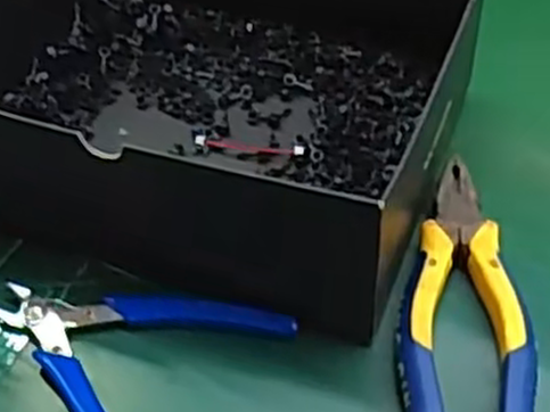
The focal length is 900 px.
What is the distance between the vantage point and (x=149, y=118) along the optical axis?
0.492m

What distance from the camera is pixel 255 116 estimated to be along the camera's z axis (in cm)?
49.1

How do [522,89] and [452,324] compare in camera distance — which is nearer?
[452,324]

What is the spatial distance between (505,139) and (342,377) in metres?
0.675

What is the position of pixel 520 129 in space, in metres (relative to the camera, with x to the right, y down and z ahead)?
(0.268, -0.084, 0.991)

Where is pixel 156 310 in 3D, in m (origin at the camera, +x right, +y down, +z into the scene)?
(-0.055, 0.048, 0.414)

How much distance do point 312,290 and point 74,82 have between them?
199 millimetres

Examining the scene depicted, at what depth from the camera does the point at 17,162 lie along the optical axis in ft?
1.452

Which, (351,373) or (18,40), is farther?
(18,40)

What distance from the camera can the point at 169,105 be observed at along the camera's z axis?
1.637 feet

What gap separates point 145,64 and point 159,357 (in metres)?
0.195

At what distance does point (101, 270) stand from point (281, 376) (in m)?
0.107

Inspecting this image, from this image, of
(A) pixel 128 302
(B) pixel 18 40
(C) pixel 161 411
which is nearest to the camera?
(C) pixel 161 411

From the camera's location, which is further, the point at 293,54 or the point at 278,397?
the point at 293,54

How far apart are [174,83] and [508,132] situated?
58.4 cm

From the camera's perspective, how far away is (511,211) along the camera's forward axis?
1022mm

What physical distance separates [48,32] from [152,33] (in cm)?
6.0

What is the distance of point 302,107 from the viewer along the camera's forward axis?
1.609 feet

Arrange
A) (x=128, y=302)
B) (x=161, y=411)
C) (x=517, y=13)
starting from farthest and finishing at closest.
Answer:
(x=517, y=13) → (x=128, y=302) → (x=161, y=411)

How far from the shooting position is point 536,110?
3.218 ft

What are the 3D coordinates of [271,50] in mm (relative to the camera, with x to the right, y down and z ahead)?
(-2, -88, 510)

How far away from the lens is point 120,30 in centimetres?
52.7

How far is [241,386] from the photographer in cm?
38.6
